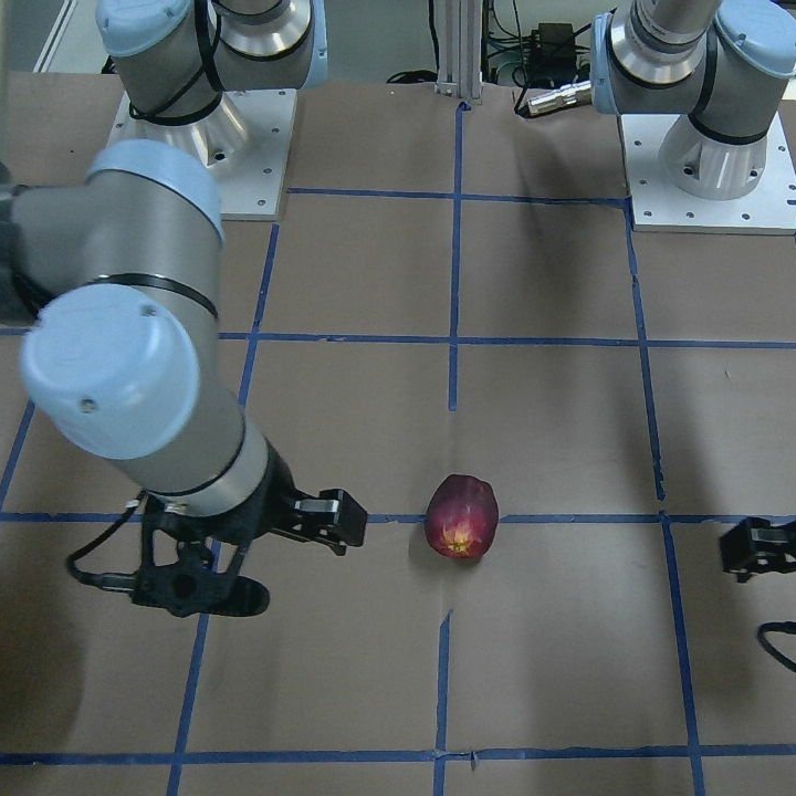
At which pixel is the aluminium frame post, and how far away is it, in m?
(459, 21), 1.085 m
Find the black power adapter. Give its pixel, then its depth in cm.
(553, 44), 224.7 cm
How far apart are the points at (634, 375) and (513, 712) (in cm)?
42.2
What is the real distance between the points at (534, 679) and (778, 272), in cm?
63.2
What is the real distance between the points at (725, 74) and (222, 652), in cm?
86.9
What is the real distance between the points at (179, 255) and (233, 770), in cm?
51.9
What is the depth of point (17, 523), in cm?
82.8
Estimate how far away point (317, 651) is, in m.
0.776
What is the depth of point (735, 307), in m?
1.021
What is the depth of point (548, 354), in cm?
96.6
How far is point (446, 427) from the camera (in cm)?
90.5
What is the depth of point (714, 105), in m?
0.971
